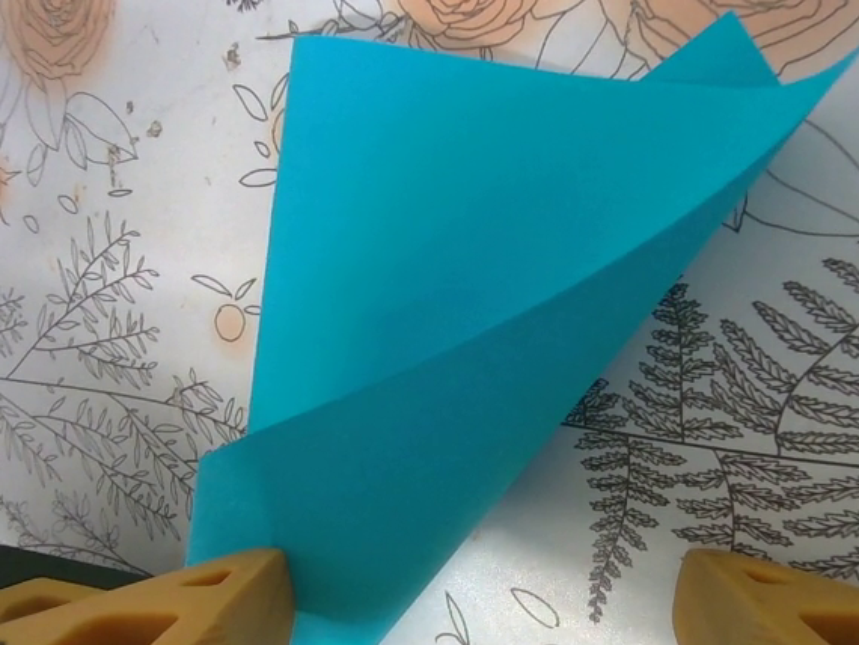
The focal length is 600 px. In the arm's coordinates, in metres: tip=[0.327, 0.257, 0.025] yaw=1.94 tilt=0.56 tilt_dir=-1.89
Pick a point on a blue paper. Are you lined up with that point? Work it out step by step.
Blue paper: pixel (484, 222)
Going straight down, the gripper lands at: (517, 547)
Offset right in the picture ≈ -0.003 m
Offset up in the picture ≈ 0.056 m
Picture right, in the arm's axes = (cos(yaw), sin(yaw)) = (cos(1.94), sin(1.94)) = (-0.361, 0.933)
Picture up, in the arm's axes = (-sin(yaw), cos(yaw)) = (-0.933, -0.361)
Move = offset right × picture right + offset up × picture up = -0.003 × (-0.361, 0.933) + 0.056 × (-0.933, -0.361) = (-0.051, -0.023) m
New position = tip + move = (0.327, 0.257) + (-0.051, -0.023) = (0.276, 0.234) m
Length of the move = √((-0.051)² + (-0.023)²) = 0.056 m
Lined up (within 0.02 m)? 0.056 ≥ 0.02, so no
